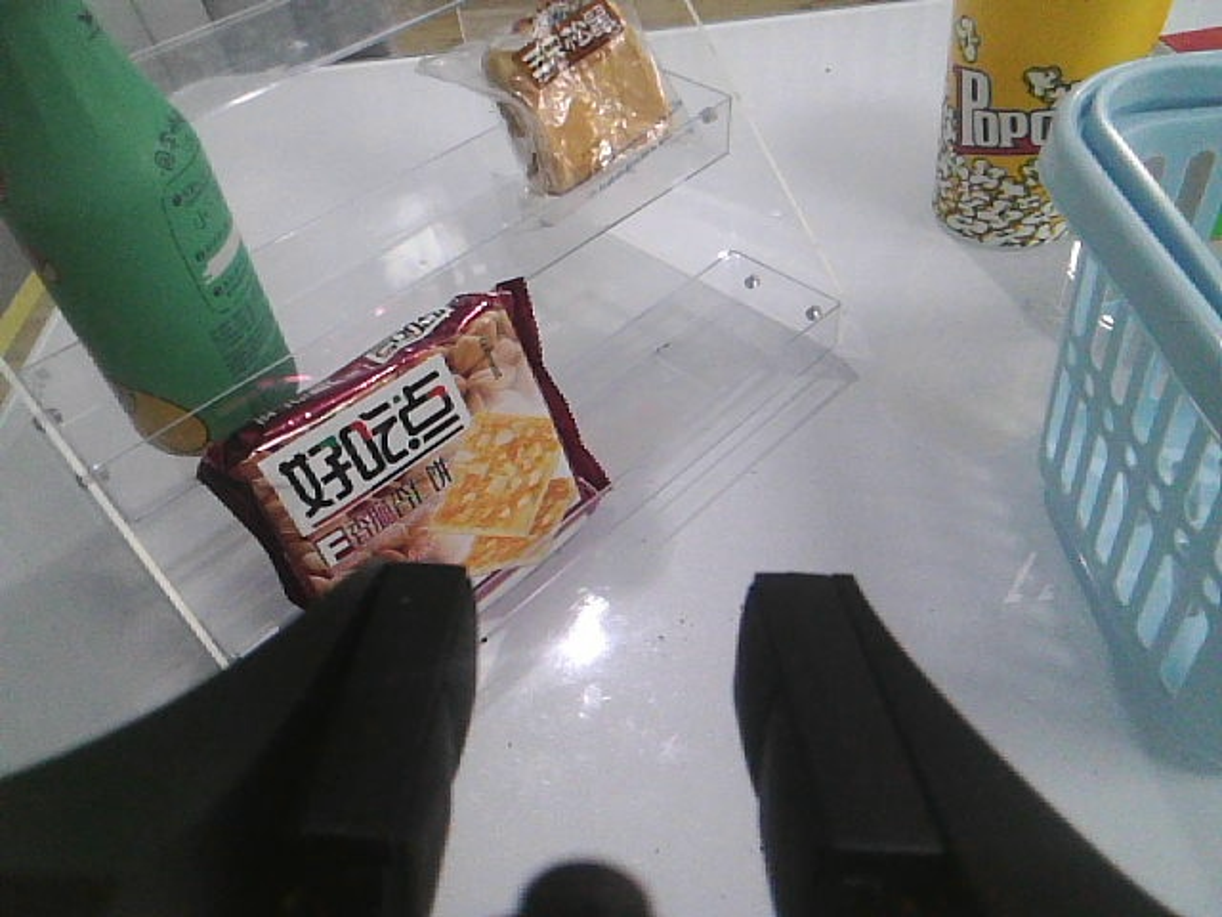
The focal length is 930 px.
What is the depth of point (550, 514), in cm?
42.4
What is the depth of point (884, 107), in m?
0.706
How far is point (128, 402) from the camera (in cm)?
34.9
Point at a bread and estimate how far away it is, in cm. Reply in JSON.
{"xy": [577, 85], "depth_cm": 43.5}
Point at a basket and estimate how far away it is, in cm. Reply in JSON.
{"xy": [1144, 383], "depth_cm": 32.1}
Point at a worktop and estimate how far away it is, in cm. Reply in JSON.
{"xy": [898, 438], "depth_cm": 47.7}
